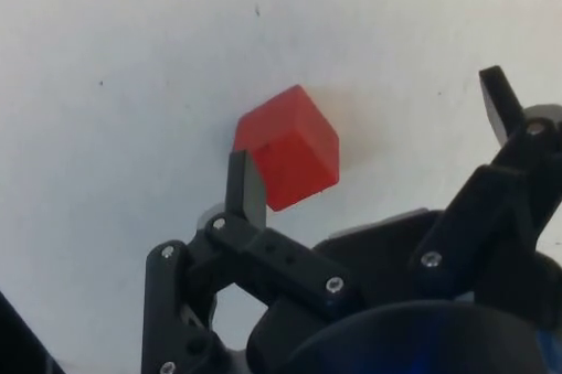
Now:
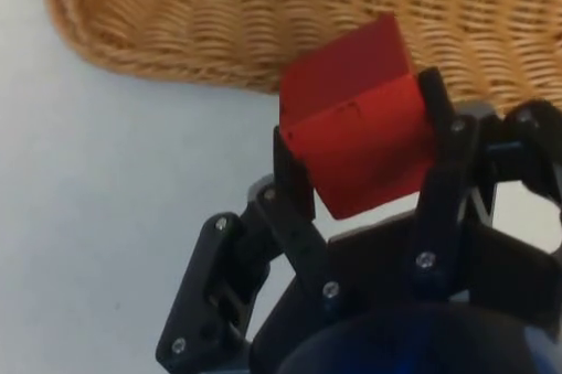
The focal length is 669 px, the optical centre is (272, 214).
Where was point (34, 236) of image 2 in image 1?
out of view
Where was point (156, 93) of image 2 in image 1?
out of view
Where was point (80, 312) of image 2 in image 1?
[59, 90]
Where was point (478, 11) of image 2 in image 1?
out of view
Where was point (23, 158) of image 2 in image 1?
out of view
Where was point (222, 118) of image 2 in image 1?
out of view
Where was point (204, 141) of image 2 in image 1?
out of view
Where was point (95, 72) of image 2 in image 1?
out of view
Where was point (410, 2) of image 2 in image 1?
out of view
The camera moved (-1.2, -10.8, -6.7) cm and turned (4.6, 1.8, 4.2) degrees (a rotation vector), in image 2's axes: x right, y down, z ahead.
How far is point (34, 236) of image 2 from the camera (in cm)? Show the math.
Match in image 1: out of view, so can't triangulate
Estimated depth ≈ 45.9 cm
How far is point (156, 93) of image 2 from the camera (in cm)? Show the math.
Match in image 1: out of view, so can't triangulate
Estimated depth ≈ 39.5 cm
